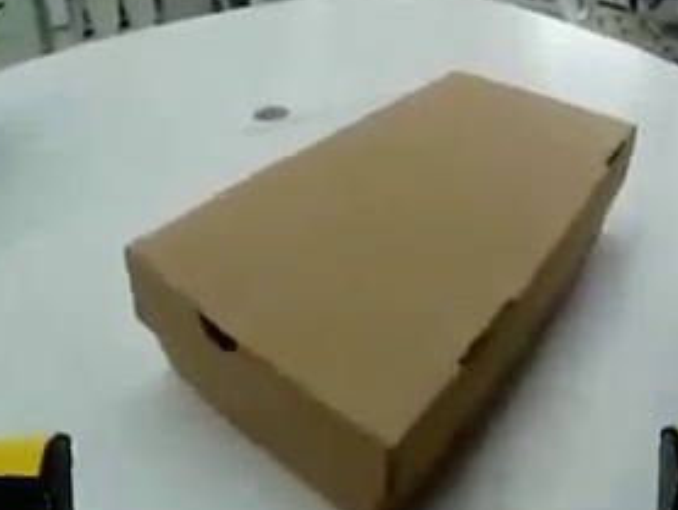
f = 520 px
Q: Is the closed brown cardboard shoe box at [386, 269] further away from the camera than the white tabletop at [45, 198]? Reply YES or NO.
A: NO
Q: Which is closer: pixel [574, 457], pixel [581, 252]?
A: Pixel [574, 457] is closest.
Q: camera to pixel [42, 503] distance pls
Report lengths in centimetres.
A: About 7.4 centimetres.
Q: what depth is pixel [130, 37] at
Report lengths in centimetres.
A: Estimated at 88.0 centimetres.
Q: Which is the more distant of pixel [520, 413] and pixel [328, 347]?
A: Pixel [520, 413].
